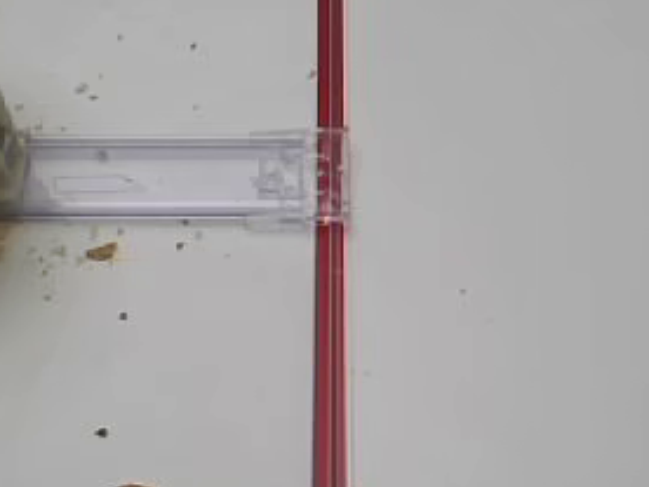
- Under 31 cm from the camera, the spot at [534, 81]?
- No.
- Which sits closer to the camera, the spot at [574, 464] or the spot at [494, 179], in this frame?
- The spot at [574, 464].
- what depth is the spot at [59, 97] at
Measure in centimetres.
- Approx. 42.9 cm.
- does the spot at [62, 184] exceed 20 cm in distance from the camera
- Yes.
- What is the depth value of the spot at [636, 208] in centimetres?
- Approx. 40.3 cm.
